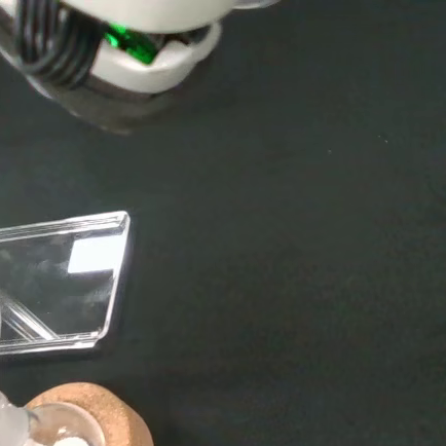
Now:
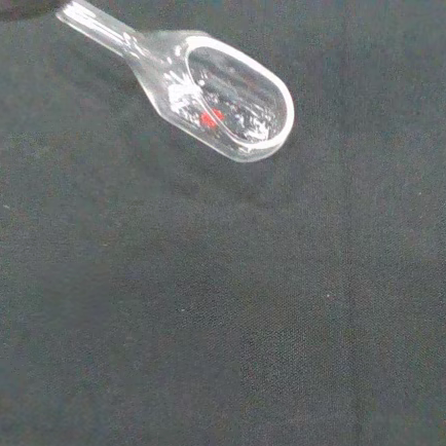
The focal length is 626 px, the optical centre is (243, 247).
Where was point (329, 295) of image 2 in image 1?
out of view
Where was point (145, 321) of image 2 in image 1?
out of view
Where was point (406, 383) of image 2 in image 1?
out of view
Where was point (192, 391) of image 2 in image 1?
out of view
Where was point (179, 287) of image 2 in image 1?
out of view
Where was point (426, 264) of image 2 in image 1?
out of view
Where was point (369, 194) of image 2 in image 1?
out of view
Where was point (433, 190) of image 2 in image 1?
out of view
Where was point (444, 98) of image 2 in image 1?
out of view
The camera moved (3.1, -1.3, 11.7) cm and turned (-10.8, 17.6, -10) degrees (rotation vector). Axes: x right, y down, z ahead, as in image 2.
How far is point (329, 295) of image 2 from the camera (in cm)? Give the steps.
Match in image 1: out of view, so can't triangulate
Depth by eye ≈ 23.3 cm
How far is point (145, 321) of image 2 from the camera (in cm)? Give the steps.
Match in image 1: out of view, so can't triangulate
Depth by eye ≈ 22.6 cm
